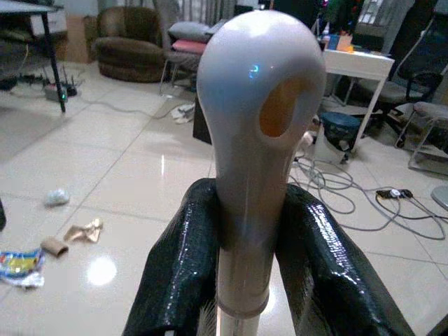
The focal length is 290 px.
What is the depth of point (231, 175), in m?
0.074
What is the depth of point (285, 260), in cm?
8.4
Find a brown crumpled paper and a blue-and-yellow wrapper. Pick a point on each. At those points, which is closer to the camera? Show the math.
Brown crumpled paper: at (84, 229), depth: about 110.4 cm
Blue-and-yellow wrapper: at (19, 265), depth: about 93.5 cm
Depths: 93.5 < 110.4
Closer: blue-and-yellow wrapper
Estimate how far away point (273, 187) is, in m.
0.074
